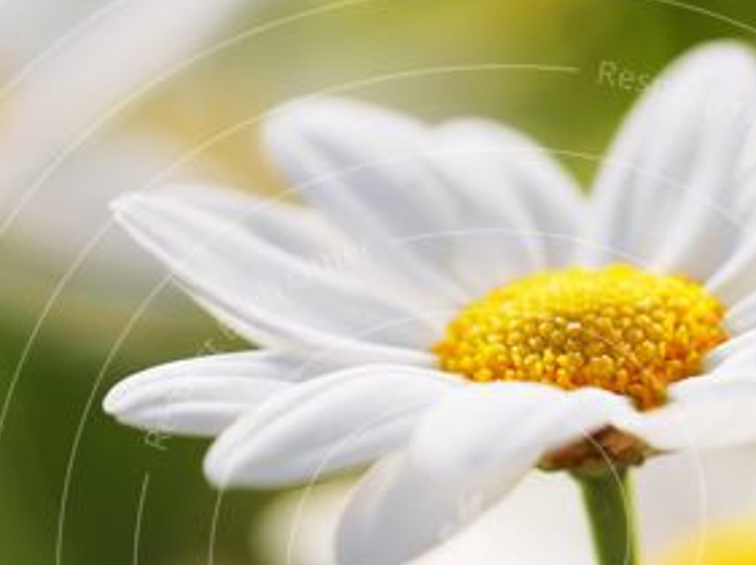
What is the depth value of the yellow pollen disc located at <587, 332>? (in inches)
Somewhere near 6.4 inches.
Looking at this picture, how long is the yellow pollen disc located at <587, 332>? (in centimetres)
1.4 centimetres, roughly.
